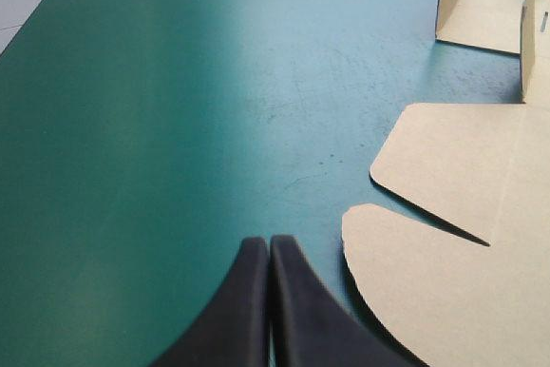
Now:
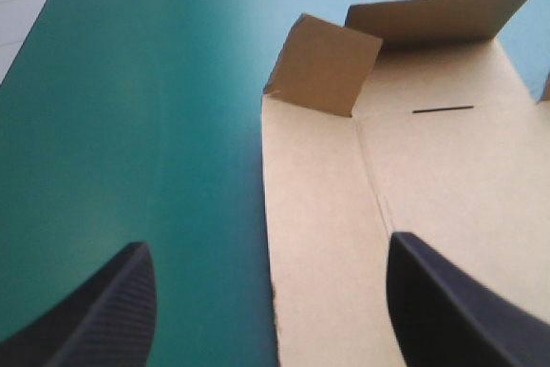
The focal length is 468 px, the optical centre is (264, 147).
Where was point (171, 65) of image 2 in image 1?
[160, 52]
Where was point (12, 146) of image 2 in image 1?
out of view
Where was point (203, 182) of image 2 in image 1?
[188, 147]
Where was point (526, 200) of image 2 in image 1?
[513, 157]
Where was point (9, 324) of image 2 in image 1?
out of view
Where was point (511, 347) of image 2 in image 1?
on the gripper
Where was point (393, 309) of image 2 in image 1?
on the gripper
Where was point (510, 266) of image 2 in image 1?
[500, 214]
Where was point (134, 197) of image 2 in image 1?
[117, 161]
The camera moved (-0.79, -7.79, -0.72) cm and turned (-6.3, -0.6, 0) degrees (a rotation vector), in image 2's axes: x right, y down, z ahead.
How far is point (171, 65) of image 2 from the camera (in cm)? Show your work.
In image 1: (160, 52)
Lens distortion: small
Corrected for the turn = (160, 52) rotated by (6.3, 0.6, 0) degrees = (162, -3)
Parallax in y = -3 − 65 = -68 px
Pixels from centre = -3 − 147 = -150 px
Depth = (focal length × move down − pixels from centre × move ahead) / parallax = (468 × (-7.79) − (-150) × (-0.72)) / (-68) = (-3645.72 − 108) / (-68) = -3753.72 / (-68) = 55.2 cm
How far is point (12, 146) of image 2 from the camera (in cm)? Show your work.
In image 1: out of view, so can't triangulate
Depth by eye ≈ 47.3 cm
